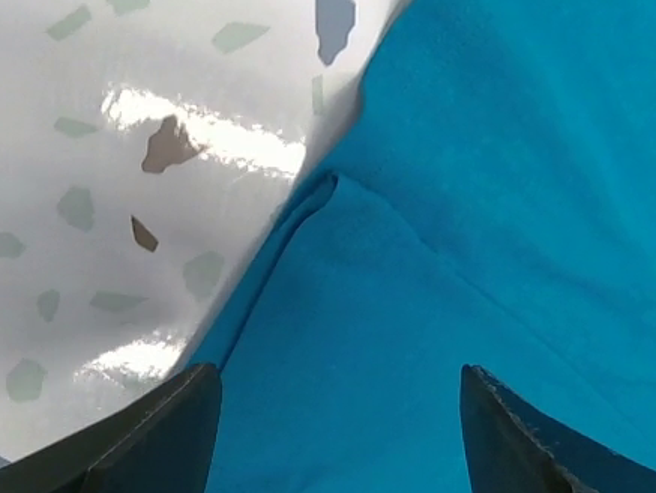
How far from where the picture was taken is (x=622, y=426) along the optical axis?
27.5 centimetres

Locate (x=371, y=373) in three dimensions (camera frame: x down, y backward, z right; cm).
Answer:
(4.4, -20.2, 1.5)

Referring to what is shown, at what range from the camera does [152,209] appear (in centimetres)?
15.9

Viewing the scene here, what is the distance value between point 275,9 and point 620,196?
15.6 centimetres

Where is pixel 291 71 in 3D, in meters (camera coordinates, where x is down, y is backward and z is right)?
(-0.048, -0.164, -0.010)

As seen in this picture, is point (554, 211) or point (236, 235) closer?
point (236, 235)

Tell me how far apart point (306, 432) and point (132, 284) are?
0.257 ft

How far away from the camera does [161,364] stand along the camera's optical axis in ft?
0.560

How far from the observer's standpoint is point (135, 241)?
15.9 cm

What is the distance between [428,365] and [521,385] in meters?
0.052

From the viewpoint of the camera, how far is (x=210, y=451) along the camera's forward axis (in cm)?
14.0

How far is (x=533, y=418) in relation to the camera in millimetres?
100

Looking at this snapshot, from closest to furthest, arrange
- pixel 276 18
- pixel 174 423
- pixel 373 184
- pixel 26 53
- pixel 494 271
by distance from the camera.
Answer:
pixel 174 423
pixel 26 53
pixel 276 18
pixel 373 184
pixel 494 271

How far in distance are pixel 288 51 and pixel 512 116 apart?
0.081 metres

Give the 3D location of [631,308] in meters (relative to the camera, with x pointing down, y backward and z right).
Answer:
(0.028, -0.252, 0.136)

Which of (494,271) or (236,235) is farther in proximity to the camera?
(494,271)

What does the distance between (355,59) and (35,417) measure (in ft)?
0.434

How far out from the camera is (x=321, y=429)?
7.86 inches

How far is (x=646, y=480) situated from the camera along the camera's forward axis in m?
0.074

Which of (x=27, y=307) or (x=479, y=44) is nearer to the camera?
(x=27, y=307)

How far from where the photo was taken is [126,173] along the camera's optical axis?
0.154 metres

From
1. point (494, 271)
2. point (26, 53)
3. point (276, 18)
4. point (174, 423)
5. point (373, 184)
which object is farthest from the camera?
point (494, 271)

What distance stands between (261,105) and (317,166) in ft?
0.078
